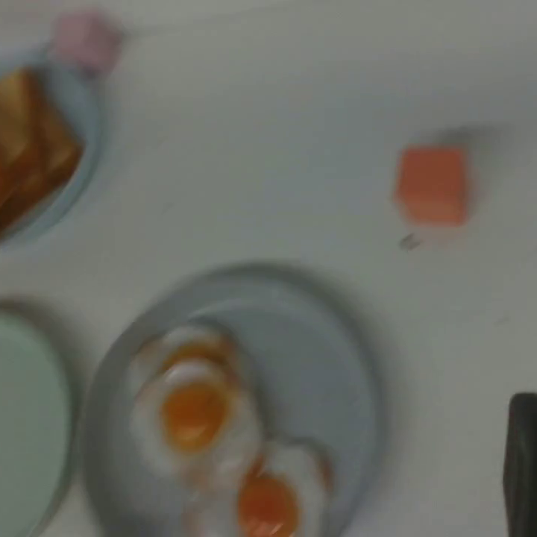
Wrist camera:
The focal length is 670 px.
the orange cube - width = 4.2 cm
depth to the grey plate seen at (306, 349) = 40.7 cm
the orange cube depth (from camera) = 38.7 cm
